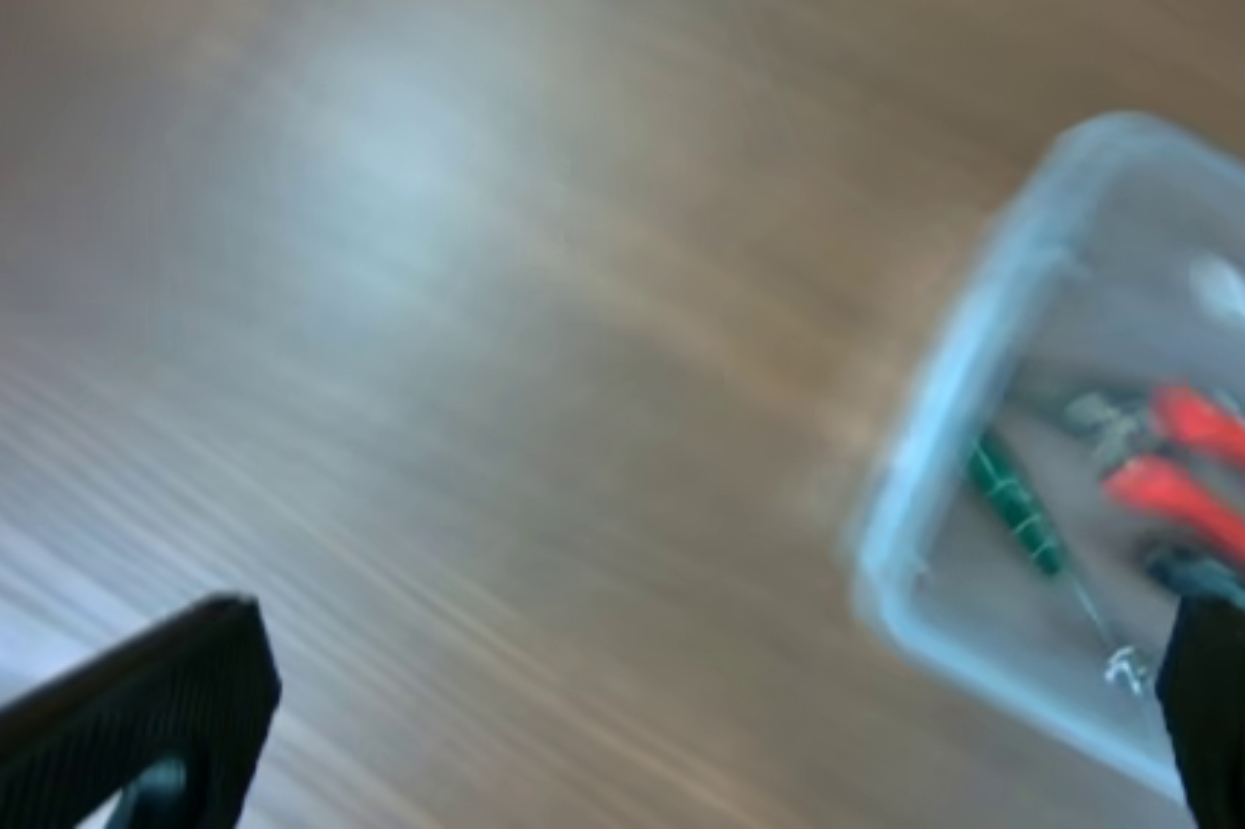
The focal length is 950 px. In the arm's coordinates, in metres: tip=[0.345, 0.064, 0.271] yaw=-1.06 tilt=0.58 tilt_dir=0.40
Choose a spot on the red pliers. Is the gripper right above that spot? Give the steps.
Red pliers: at (1147, 426)
Spot straight below the gripper: (675, 480)
Offset right in the image ≈ 0.195 m
Offset up in the image ≈ 0.021 m
Image right, in the arm's axes = (cos(yaw), sin(yaw)) = (cos(-1.06), sin(-1.06)) = (0.489, -0.872)
Image up, in the arm's axes = (-sin(yaw), cos(yaw)) = (0.872, 0.489)
Move = offset right * image right + offset up * image up = 0.195 * (0.489, -0.872) + 0.021 * (0.872, 0.489) = (0.114, -0.160) m
Target = tip + move = (0.345, 0.064) + (0.114, -0.160) = (0.459, -0.096) m
Length of the move = sqrt(0.114^2 + (-0.160)^2) = 0.196 m
Lined up (within 0.02 m)? 0.196 >= 0.02, so no
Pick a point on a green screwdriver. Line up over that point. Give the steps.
Green screwdriver: at (993, 466)
Spot straight below the gripper: (675, 480)
Offset right in the image ≈ 0.129 m
Offset up in the image ≈ 0.005 m
Image right, in the arm's axes = (cos(yaw), sin(yaw)) = (cos(-1.06), sin(-1.06)) = (0.489, -0.872)
Image up, in the arm's axes = (-sin(yaw), cos(yaw)) = (0.872, 0.489)
Move = offset right * image right + offset up * image up = 0.129 * (0.489, -0.872) + 0.005 * (0.872, 0.489) = (0.067, -0.110) m
Target = tip + move = (0.345, 0.064) + (0.067, -0.110) = (0.412, -0.046) m
Length of the move = sqrt(0.067^2 + (-0.110)^2) = 0.129 m
Lined up before the move (within 0.02 m)? 0.129 >= 0.02, so no
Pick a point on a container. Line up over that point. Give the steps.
Container: at (1167, 271)
Spot straight below the gripper: (675, 480)
Offset right in the image ≈ 0.207 m
Offset up in the image ≈ 0.087 m
Image right, in the arm's axes = (cos(yaw), sin(yaw)) = (cos(-1.06), sin(-1.06)) = (0.489, -0.872)
Image up, in the arm's axes = (-sin(yaw), cos(yaw)) = (0.872, 0.489)
Move = offset right * image right + offset up * image up = 0.207 * (0.489, -0.872) + 0.087 * (0.872, 0.489) = (0.177, -0.138) m
Target = tip + move = (0.345, 0.064) + (0.177, -0.138) = (0.522, -0.074) m
Length of the move = sqrt(0.177^2 + (-0.138)^2) = 0.224 m
Lined up before the move (within 0.02 m)? 0.224 >= 0.02, so no
